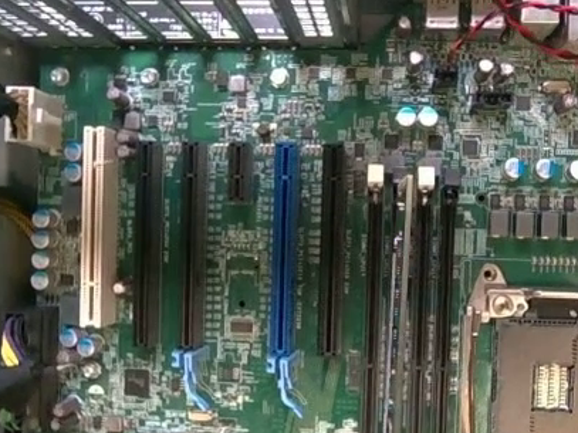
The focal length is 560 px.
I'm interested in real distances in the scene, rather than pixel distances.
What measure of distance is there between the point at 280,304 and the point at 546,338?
114 millimetres

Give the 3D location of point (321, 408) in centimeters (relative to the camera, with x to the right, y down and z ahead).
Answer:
(1.4, 8.5, 24.3)

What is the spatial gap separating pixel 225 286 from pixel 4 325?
9.0 centimetres

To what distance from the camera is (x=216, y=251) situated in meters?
0.254

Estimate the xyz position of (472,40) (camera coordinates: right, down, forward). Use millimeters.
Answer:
(79, -76, 237)

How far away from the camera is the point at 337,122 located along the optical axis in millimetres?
246

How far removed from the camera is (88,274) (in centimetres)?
24.7

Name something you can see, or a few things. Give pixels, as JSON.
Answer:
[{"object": "ram", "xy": [399, 314]}]

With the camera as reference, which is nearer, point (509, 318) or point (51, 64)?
point (509, 318)

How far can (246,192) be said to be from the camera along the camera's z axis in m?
0.246

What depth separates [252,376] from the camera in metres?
0.249

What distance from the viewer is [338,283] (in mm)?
240

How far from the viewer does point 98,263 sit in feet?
0.808

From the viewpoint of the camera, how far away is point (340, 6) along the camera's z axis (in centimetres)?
20.6

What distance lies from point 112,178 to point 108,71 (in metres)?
0.050

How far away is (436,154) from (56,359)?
0.627ft
